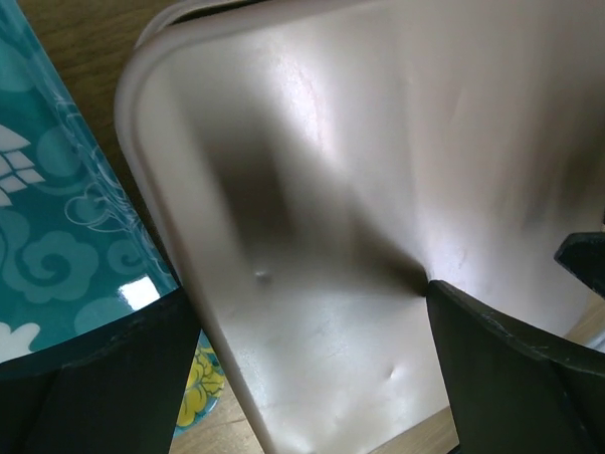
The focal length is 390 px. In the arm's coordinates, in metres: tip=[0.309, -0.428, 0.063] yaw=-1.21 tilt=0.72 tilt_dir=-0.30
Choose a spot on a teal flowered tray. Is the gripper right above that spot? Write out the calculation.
Teal flowered tray: pixel (79, 263)
Where the gripper would land: (314, 290)
Error right in the picture: about -0.077 m
Error up in the picture: about 0.010 m
Picture right, in the arm's axes = (cos(yaw), sin(yaw)) = (cos(-1.21), sin(-1.21)) = (0.353, -0.936)
Picture up, in the arm's axes = (-sin(yaw), cos(yaw)) = (0.936, 0.353)
Move = error right * picture right + error up * picture up = -0.077 * (0.353, -0.936) + 0.010 * (0.936, 0.353) = (-0.018, 0.076) m
Target = tip + move = (0.309, -0.428) + (-0.018, 0.076) = (0.291, -0.352) m
Length of the move = sqrt((-0.018)^2 + 0.076^2) = 0.078 m
Lined up (within 0.02 m)? 0.078 >= 0.02, so no
